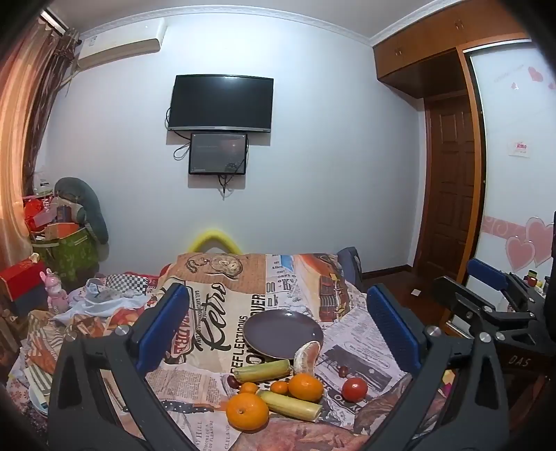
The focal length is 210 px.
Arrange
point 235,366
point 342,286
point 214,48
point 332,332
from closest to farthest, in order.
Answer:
1. point 235,366
2. point 332,332
3. point 342,286
4. point 214,48

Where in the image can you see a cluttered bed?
(87, 312)

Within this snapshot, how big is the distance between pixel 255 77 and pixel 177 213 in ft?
3.77

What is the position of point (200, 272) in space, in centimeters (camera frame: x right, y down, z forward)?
(-27.0, 16.8, 69.5)

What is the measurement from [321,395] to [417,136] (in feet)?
8.17

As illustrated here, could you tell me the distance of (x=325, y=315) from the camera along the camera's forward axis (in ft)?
1.86

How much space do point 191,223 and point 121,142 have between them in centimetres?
84.8

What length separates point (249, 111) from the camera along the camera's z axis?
1335 millimetres

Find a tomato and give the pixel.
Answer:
(354, 389)

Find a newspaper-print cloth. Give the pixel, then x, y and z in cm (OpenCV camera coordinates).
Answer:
(209, 333), at (-16.8, 26.5, 44.8)

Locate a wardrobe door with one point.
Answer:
(452,194)

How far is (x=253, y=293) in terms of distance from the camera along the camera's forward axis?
0.67m

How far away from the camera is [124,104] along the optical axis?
1111 millimetres

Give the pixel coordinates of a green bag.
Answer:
(66,253)

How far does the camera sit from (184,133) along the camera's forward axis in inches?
51.53

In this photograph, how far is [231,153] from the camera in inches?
53.44

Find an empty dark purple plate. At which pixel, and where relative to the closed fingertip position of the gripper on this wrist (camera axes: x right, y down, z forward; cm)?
(283, 333), offset (1.3, 23.9, 35.3)

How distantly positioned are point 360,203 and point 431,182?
0.91 metres

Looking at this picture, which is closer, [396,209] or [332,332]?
[332,332]

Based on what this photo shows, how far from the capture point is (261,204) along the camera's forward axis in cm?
157.1

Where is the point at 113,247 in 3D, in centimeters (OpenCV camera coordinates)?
(-130.2, 18.7, 130.5)

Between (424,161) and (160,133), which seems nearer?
(160,133)

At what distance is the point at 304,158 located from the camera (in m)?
1.58
